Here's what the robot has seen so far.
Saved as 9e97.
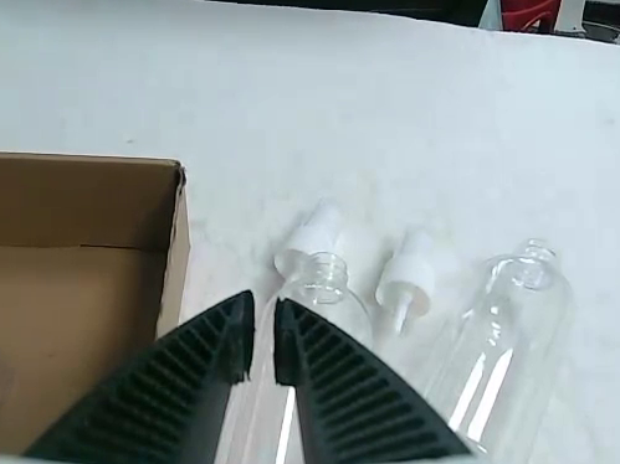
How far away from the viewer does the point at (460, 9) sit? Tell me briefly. Somewhere near 67.5 centimetres.
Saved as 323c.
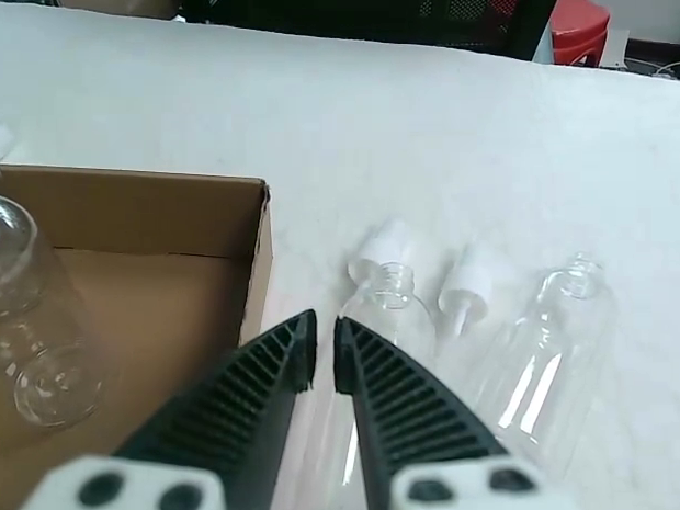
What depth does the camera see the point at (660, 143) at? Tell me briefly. 38.4 centimetres.
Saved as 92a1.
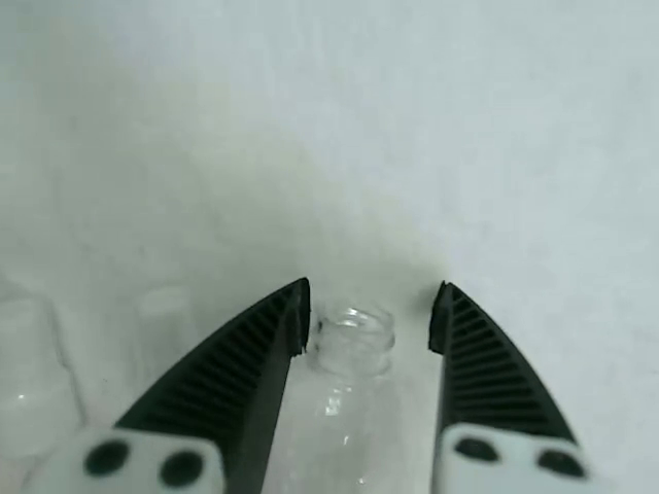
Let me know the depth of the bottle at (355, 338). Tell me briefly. Close to 14.9 centimetres.
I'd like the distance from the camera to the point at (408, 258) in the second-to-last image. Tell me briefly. About 29.3 centimetres from the camera.
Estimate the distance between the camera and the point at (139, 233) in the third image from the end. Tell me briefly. About 27.0 centimetres.
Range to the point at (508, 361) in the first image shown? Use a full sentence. The camera is 25.9 centimetres from the point at (508, 361) in the first image shown.
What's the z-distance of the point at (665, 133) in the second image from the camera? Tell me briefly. It's about 39.2 centimetres away.
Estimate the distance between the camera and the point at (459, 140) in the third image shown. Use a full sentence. The point at (459, 140) in the third image shown sits about 13.3 centimetres away.
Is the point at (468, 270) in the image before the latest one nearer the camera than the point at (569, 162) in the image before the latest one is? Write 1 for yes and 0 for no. 1
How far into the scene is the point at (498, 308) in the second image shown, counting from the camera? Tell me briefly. Depth: 27.1 centimetres.
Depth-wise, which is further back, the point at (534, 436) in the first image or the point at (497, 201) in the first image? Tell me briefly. The point at (497, 201) in the first image.
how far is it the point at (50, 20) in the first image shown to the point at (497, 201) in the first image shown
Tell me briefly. Close to 37.1 centimetres.
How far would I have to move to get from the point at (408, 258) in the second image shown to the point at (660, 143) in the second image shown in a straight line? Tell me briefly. My estimate is 24.5 centimetres.
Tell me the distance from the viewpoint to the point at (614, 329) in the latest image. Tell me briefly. That's 14.4 centimetres.
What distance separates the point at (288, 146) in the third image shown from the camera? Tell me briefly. It's 13.6 centimetres away.
